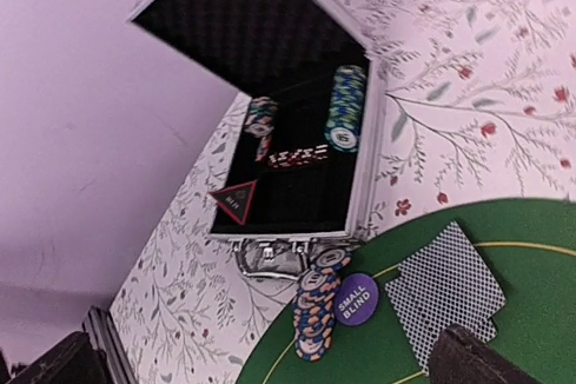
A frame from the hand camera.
If the robot clears objects from left to right in the image, which does it pick first, the red-edged triangle marker at pixel [232, 199] or the purple disc at pixel [356, 300]?
A. the purple disc
B. the red-edged triangle marker
B. the red-edged triangle marker
Pulled directly away from the camera, would the purple disc at pixel [356, 300] lead the way ahead of the red-edged triangle marker at pixel [232, 199]?
A. no
B. yes
A. no
When the gripper slides sideways to push the purple disc at pixel [356, 300], which side of the gripper leads, left or right, from the camera's view?
A. left
B. right
B. right
If a depth image from this camera shows near things brighter, would the red-edged triangle marker at pixel [232, 199] appear brighter than the purple disc at pixel [356, 300]?
A. no
B. yes
A. no
